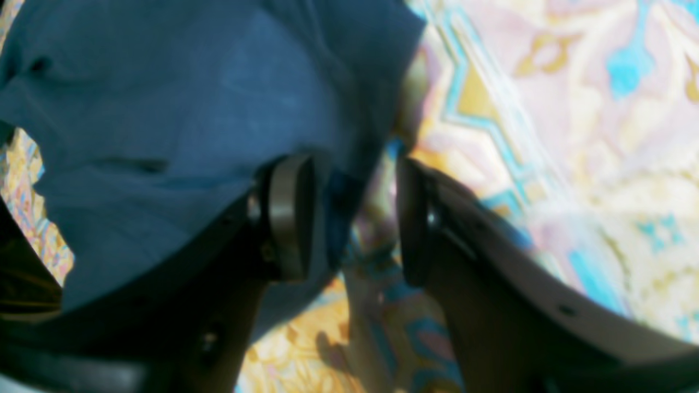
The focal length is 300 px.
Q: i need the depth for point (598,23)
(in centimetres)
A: I'd estimate 9.1 cm.
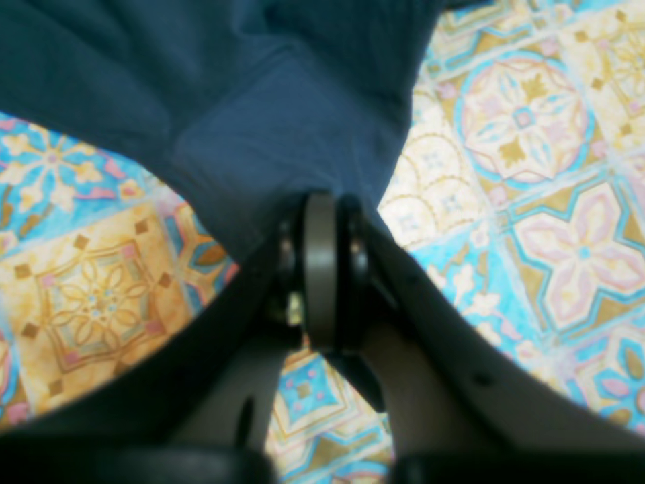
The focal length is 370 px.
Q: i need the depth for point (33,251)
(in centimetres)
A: I'd estimate 20.5 cm.
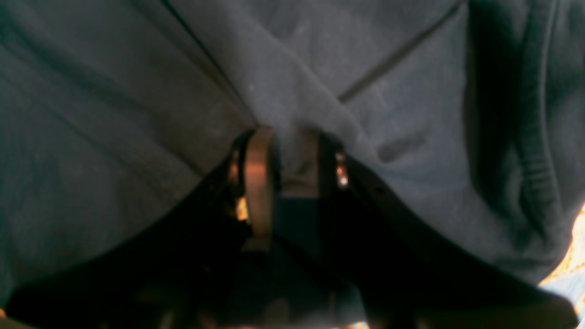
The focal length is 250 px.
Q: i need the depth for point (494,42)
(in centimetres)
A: I'd estimate 10.7 cm.
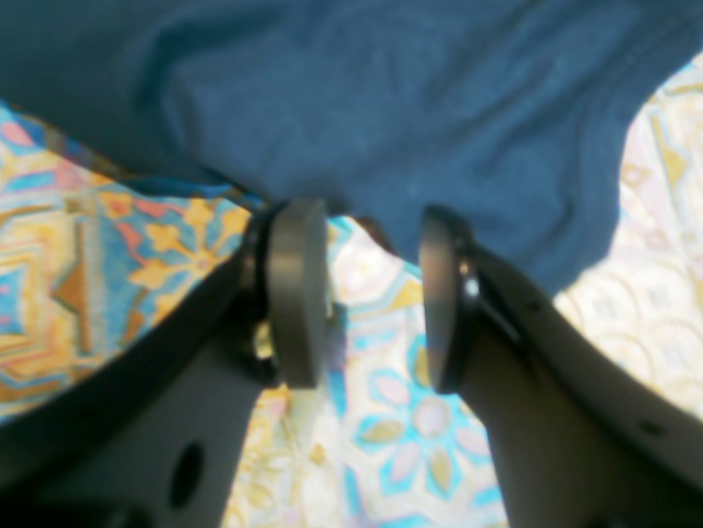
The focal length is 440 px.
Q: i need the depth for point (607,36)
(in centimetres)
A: I'd estimate 21.5 cm.
